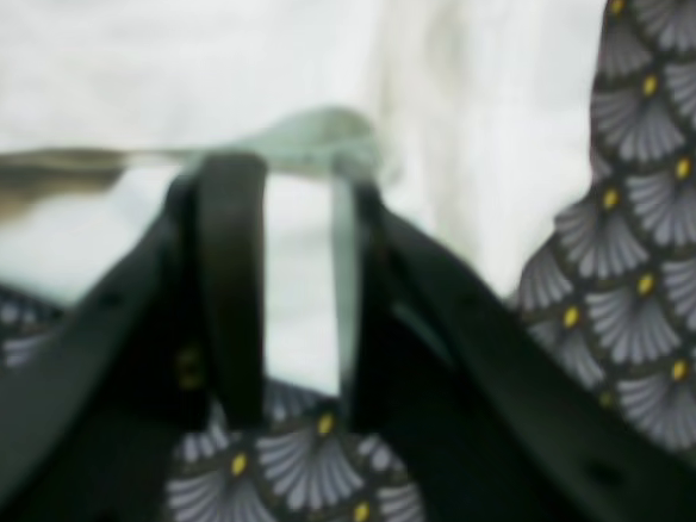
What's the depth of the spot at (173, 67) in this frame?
0.182 m
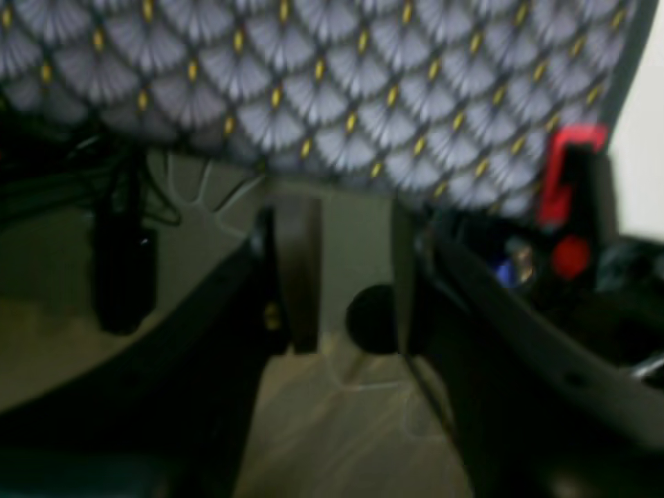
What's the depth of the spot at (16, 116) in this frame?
0.181 m
